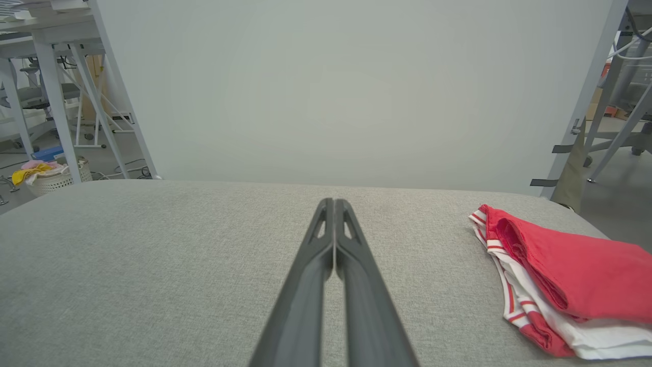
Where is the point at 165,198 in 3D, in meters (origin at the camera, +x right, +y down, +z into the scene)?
(-0.293, 0.028, 0.459)

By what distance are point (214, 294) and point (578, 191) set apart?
1033mm

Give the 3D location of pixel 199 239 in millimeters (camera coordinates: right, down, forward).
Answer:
(-170, 78, 343)

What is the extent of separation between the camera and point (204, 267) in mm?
298

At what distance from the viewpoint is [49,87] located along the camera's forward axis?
0.97 meters

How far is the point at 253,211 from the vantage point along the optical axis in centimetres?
40.5

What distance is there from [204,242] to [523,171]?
2.439 ft

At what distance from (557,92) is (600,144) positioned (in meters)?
1.30

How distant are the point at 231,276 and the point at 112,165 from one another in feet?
6.77

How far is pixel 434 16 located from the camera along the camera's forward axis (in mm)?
513

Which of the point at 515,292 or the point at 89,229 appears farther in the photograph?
the point at 89,229

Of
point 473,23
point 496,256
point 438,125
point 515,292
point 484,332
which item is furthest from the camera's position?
point 438,125

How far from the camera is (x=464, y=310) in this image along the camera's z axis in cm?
23.9

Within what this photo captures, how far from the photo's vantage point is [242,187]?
1.658 ft

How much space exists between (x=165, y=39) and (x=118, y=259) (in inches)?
23.53

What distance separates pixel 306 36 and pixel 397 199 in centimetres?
42.9

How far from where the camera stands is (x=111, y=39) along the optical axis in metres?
0.67

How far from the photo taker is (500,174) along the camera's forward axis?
0.65 m

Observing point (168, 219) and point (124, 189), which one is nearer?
point (168, 219)

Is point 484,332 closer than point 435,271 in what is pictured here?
Yes

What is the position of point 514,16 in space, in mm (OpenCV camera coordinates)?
(384, -337, 485)

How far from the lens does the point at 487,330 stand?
220mm

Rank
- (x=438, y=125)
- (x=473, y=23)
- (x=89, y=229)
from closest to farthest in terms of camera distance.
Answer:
(x=89, y=229) → (x=473, y=23) → (x=438, y=125)
